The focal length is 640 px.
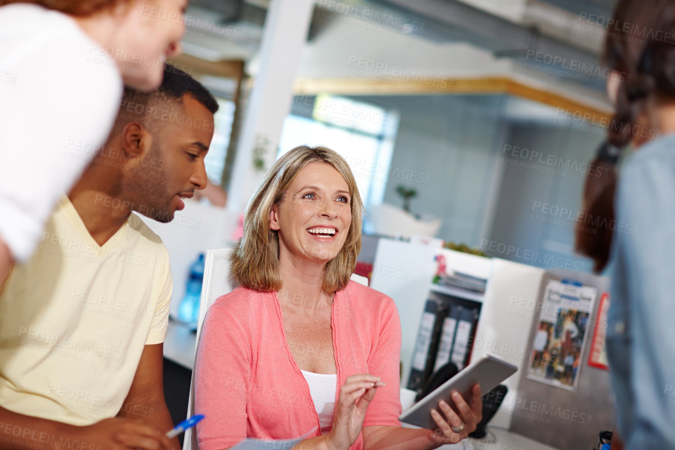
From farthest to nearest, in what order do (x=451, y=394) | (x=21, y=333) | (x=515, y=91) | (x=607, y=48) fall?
(x=515, y=91) > (x=451, y=394) > (x=21, y=333) > (x=607, y=48)

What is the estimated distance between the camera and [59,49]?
63 centimetres

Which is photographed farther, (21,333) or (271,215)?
(271,215)

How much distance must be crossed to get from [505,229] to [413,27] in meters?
3.34

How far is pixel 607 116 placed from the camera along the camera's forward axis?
832 cm

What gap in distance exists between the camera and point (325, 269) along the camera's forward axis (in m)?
1.95

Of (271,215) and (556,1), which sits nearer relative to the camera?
(271,215)

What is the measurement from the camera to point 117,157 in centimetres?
126

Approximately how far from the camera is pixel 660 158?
724mm

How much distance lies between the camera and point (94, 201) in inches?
50.2

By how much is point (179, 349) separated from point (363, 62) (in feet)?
22.6

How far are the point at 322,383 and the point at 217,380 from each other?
30cm

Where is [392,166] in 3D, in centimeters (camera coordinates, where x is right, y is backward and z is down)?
(79, -926, -85)

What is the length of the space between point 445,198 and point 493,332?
253 inches

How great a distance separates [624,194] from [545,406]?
200 centimetres

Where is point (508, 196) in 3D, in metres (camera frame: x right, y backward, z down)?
(2.45, -9.26, -0.42)

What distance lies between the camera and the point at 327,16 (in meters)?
9.19

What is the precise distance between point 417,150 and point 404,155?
0.21 meters

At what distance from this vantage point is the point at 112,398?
4.23ft

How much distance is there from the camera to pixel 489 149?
8.90m

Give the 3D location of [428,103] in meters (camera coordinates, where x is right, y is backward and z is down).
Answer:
(1.27, -8.99, -1.70)

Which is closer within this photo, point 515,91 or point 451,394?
point 451,394

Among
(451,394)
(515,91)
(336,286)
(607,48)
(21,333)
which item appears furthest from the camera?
(515,91)
